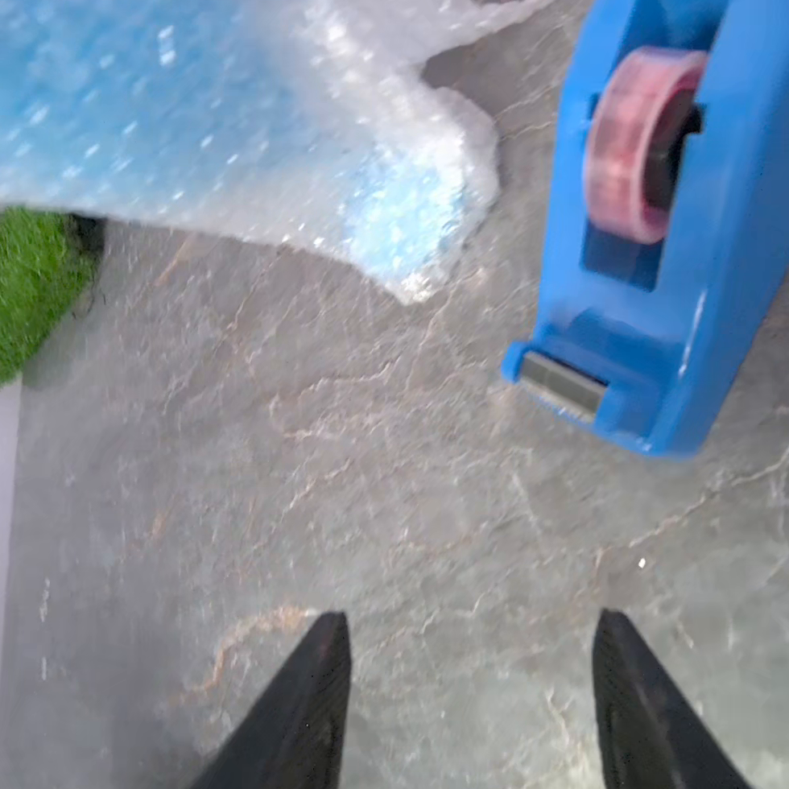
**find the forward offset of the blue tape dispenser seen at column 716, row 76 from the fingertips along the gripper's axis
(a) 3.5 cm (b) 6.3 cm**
(b) 6.3 cm

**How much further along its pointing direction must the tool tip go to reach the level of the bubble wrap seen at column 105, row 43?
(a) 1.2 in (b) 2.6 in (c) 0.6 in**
(b) 2.6 in

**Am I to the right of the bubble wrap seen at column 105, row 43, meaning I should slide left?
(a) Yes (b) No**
(a) Yes

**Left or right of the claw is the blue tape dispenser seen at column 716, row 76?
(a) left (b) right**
(b) right

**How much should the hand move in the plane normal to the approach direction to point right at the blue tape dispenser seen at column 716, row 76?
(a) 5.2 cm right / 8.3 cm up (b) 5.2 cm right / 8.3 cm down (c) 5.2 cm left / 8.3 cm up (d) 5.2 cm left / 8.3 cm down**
(a) 5.2 cm right / 8.3 cm up

